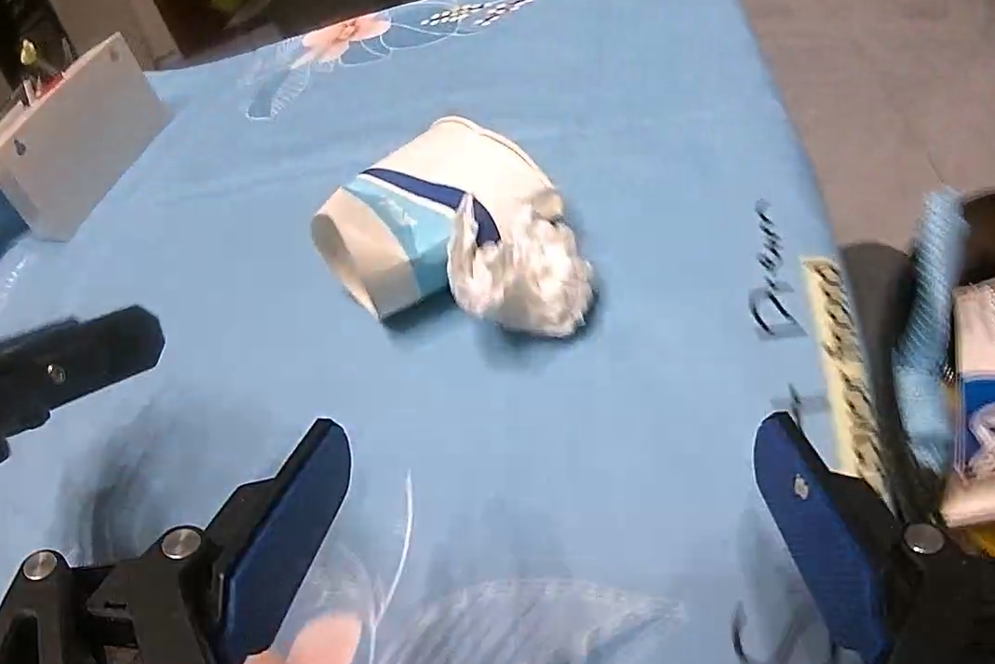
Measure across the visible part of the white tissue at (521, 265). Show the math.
Real span ≈ 4.8 cm
Endpoints: (448, 271), (585, 261)
Span in the image = sqrt((585 - 448)^2 + (271 - 261)^2) = 137 px
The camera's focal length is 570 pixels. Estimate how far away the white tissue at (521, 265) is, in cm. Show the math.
Depth = focal length * real span / span in the image = 570 * 4.8 / 137 = 20.0 cm
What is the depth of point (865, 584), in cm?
6.3
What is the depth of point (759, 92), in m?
0.284
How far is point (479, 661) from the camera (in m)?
0.135
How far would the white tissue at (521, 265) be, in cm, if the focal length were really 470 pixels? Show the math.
Depth = focal length * real span / span in the image = 470 * 4.8 / 137 = 16.5 cm
